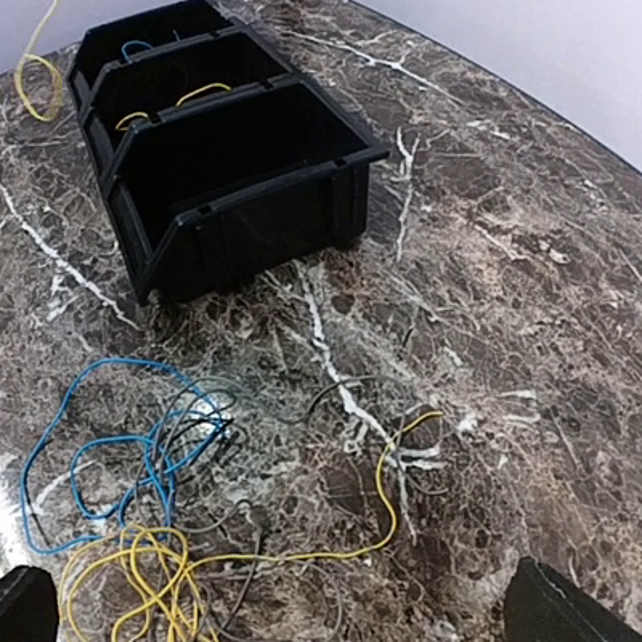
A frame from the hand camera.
Is the black three-compartment bin at (231, 167) situated to the left of the gripper? True or false? Answer: true
If we drive the gripper forward 900 millimeters, do the fingertips stop short of the point where they'd be even with the black three-compartment bin at (231, 167)? True or false? Answer: false
